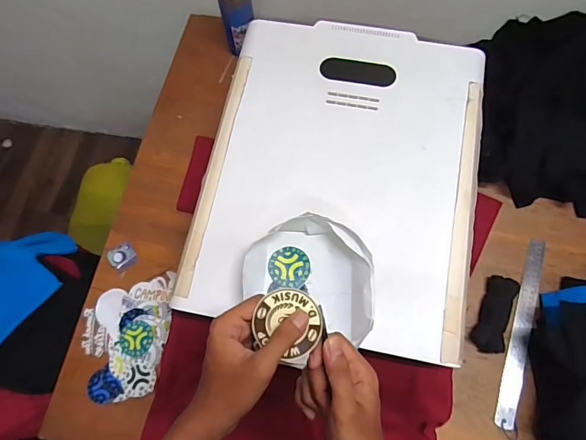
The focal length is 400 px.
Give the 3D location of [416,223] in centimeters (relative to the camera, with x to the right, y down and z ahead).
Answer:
(17.7, 0.5, 57.2)

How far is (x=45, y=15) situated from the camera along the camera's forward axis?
5.005 feet

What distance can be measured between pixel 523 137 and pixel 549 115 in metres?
0.054

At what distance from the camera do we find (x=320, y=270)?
1.799 ft

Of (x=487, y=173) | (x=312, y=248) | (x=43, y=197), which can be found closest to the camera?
(x=312, y=248)

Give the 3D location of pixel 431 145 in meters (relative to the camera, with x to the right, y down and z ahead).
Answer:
(0.211, -0.113, 0.606)

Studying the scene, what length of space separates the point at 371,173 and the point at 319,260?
15.6 centimetres

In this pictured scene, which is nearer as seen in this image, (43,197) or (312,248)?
(312,248)

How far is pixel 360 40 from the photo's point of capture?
67.3 centimetres

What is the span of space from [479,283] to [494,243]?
8.2cm

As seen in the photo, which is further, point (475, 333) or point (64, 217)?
point (64, 217)

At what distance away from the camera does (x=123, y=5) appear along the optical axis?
1.629 m

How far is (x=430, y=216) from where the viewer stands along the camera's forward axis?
22.53 inches

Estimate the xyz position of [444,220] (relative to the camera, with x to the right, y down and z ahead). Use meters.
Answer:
(0.216, 0.000, 0.569)

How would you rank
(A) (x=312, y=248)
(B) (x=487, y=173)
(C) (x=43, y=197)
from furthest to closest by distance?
(C) (x=43, y=197)
(B) (x=487, y=173)
(A) (x=312, y=248)

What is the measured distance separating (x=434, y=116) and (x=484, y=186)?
0.726 feet

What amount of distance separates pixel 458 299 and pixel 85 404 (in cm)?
60.4

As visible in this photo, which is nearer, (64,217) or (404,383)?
(404,383)

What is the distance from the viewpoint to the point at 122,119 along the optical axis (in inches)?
69.88

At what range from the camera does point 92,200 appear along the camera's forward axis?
4.704ft

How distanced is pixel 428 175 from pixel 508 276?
267 millimetres

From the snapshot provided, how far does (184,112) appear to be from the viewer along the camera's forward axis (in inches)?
32.98

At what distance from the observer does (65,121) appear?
5.778 ft
